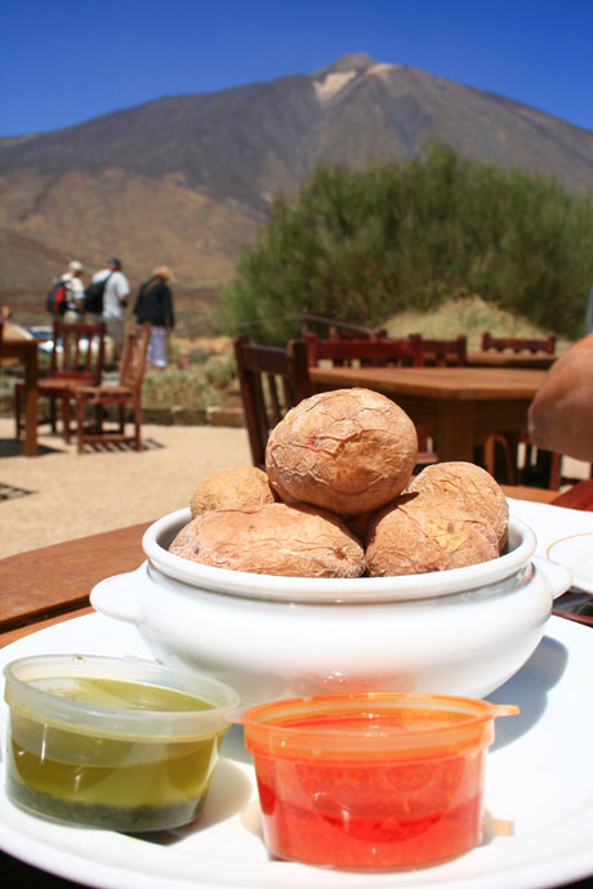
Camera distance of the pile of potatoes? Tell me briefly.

Approximately 18.9 in.

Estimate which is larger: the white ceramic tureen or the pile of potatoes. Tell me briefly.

That would be the white ceramic tureen.

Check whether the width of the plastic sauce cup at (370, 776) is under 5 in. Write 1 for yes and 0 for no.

1

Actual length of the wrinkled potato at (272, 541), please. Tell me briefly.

Somewhere around 2.6 in.

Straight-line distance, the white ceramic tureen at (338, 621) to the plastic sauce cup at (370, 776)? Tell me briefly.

2.6 in

